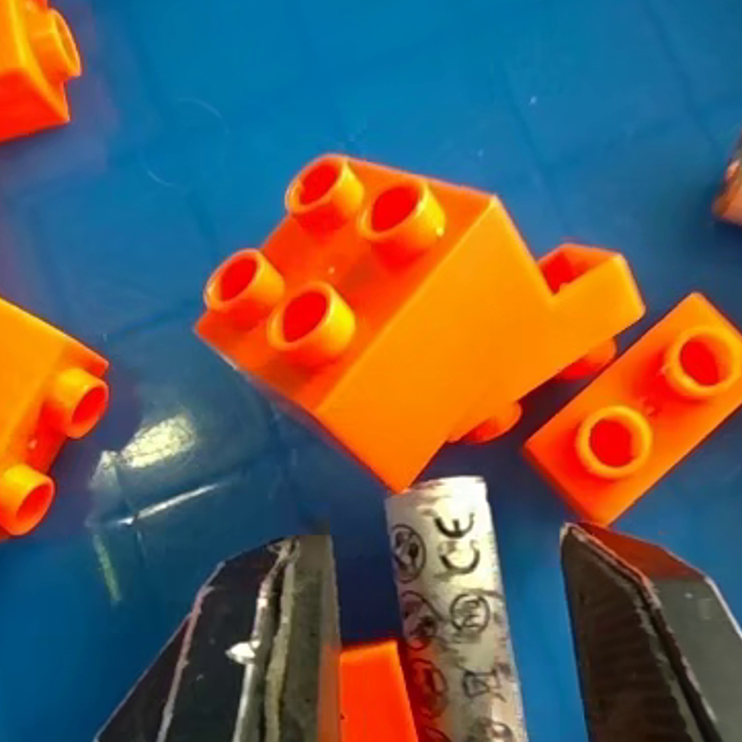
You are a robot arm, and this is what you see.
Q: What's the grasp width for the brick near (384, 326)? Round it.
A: Approximately 0.04 m.
